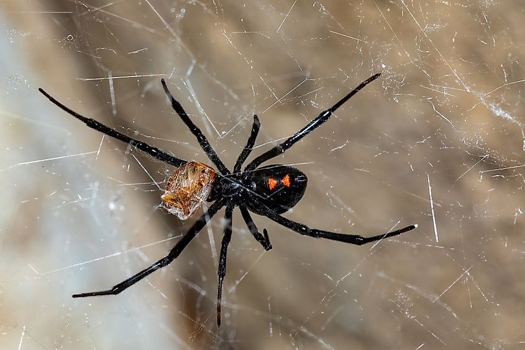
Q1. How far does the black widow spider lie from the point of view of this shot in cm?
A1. 7

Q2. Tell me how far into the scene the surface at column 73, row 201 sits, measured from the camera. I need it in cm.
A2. 7

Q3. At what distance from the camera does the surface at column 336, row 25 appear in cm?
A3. 6

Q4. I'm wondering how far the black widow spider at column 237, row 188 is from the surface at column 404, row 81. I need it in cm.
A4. 2

